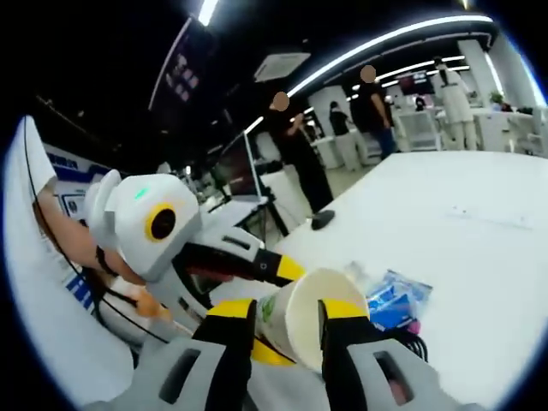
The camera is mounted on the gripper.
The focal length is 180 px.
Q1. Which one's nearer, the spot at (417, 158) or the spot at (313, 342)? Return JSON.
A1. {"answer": "spot at (313, 342)"}

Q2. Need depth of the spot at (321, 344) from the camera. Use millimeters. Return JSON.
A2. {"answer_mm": 77}

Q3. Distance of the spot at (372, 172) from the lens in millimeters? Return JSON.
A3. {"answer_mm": 816}

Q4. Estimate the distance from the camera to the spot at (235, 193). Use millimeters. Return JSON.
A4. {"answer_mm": 783}

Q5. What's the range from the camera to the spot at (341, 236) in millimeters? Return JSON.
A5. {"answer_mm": 487}

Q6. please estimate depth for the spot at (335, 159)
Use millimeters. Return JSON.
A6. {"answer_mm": 3789}

